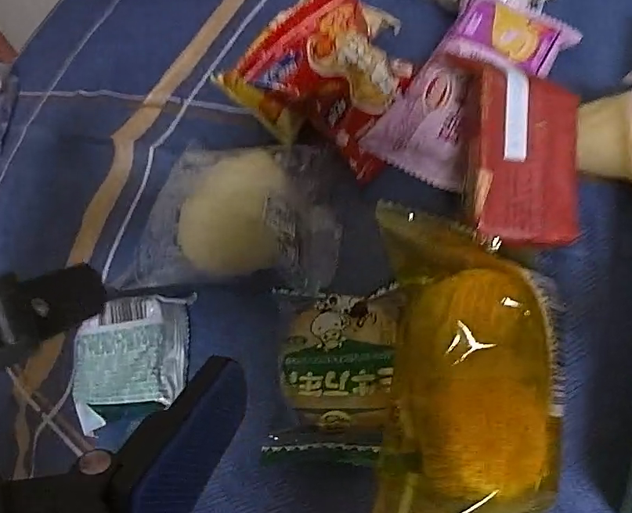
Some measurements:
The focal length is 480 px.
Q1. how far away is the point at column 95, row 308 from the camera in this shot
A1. It's about 0.149 metres away.

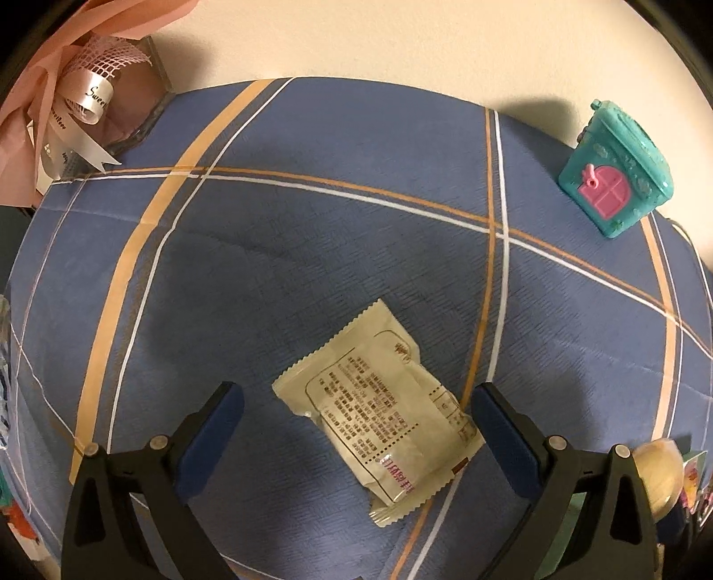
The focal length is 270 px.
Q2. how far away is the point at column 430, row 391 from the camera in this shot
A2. It's about 0.104 metres away.

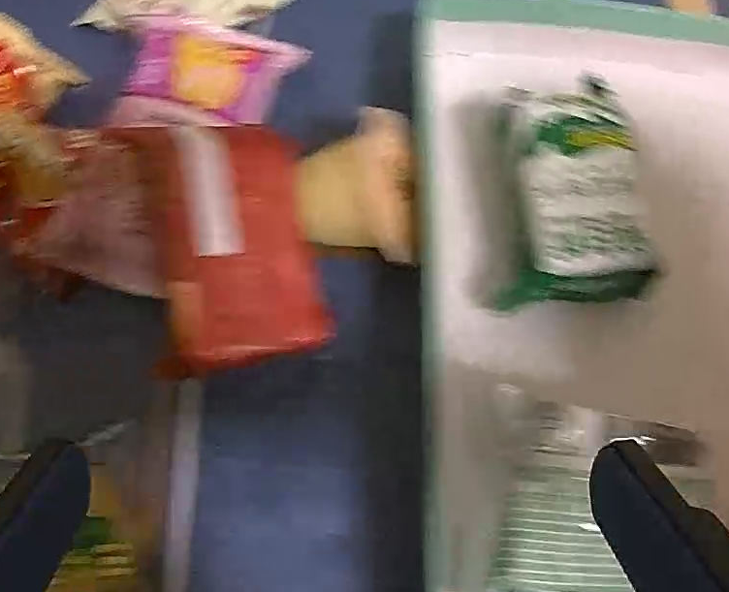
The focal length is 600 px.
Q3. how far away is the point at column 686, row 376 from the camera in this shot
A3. It's about 0.171 metres away.

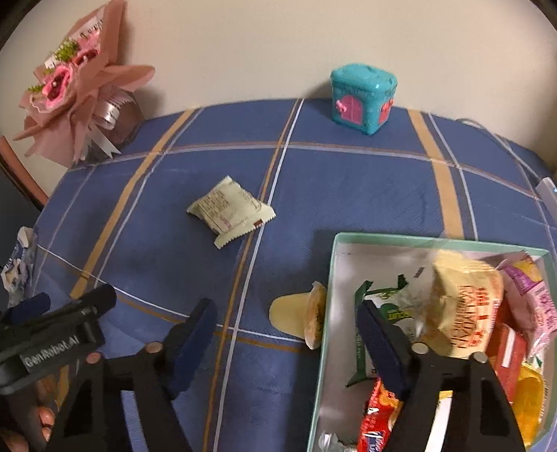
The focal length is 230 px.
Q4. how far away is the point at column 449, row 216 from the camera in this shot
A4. It's about 0.200 metres away.

